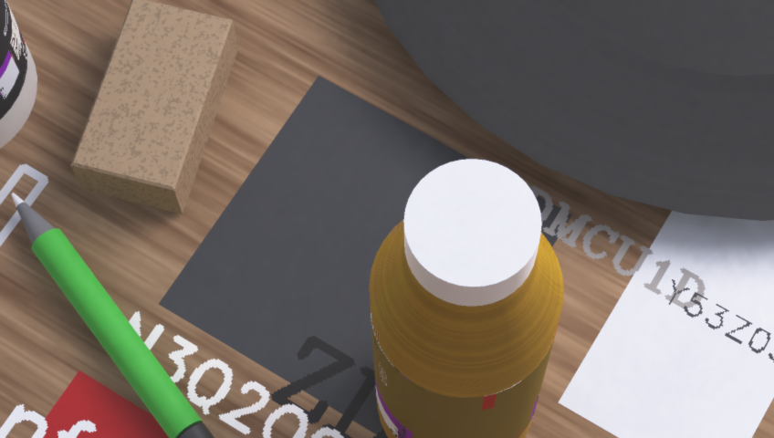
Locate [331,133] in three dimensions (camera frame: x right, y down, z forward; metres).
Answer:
(-0.018, -0.027, 0.519)

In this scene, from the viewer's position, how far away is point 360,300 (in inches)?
19.60

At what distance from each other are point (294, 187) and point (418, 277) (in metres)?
0.157

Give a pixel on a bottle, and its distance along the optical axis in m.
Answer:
(464, 307), 0.365 m

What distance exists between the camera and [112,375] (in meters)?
0.490

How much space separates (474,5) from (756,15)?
0.302ft

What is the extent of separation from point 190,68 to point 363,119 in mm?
58

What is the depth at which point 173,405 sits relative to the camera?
475mm

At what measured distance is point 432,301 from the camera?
1.208ft

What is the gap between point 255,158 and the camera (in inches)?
20.32

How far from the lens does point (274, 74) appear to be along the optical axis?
1.730 ft

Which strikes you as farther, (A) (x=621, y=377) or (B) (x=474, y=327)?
(A) (x=621, y=377)

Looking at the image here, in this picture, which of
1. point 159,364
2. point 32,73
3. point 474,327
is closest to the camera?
point 474,327

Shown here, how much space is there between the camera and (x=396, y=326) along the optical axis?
0.383m

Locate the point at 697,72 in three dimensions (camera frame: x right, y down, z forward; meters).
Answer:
(0.100, -0.047, 0.521)

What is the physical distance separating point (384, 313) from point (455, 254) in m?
0.041

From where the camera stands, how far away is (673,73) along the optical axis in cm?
52.0

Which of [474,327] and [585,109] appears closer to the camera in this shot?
[474,327]
